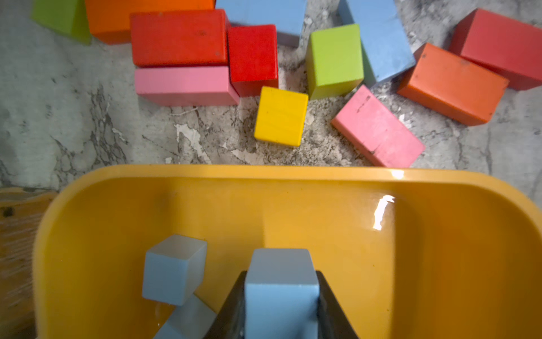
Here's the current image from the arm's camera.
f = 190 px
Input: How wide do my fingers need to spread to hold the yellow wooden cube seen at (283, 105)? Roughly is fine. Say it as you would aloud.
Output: three centimetres
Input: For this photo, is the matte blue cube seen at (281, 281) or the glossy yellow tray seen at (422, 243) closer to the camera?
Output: the matte blue cube
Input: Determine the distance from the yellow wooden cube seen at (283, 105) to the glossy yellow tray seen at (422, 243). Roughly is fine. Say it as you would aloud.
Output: fourteen centimetres
